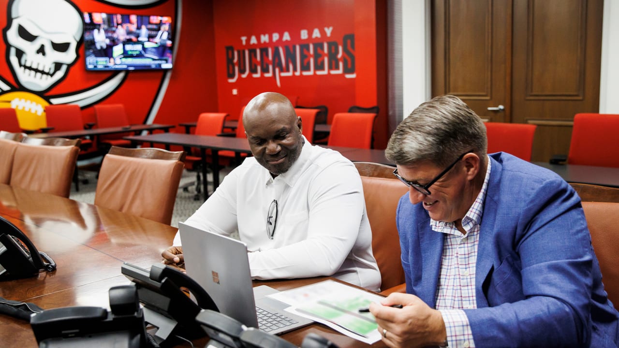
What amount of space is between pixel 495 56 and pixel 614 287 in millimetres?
4578

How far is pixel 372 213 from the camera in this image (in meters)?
2.02

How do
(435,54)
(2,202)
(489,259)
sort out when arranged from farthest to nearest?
(435,54) → (2,202) → (489,259)

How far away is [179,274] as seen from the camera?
1158 mm

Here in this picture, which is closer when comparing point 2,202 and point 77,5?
point 2,202

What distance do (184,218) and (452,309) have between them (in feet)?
14.6

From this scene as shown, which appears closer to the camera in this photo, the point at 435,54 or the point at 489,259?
the point at 489,259

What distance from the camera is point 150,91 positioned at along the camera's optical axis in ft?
29.7

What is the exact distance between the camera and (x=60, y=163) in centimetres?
336

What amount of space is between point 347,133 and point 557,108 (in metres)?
2.05

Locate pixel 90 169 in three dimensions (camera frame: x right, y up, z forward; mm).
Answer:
(-3384, 63, 8391)

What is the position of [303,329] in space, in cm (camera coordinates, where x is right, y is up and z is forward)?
(-1, -37, 128)

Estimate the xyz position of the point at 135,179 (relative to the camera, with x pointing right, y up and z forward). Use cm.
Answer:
(-90, -3, 280)

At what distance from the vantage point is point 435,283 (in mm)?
1367

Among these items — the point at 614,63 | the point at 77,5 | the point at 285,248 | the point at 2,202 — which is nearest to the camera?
the point at 285,248

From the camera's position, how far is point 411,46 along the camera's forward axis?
20.2 ft

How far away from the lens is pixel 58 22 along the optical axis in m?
7.90

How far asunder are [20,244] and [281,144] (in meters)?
0.93

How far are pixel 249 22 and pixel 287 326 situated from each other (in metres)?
8.20

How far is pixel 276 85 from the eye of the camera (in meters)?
8.63

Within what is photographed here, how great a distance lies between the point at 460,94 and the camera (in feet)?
19.6

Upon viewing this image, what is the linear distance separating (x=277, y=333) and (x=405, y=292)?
0.49 metres

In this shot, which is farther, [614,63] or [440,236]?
[614,63]
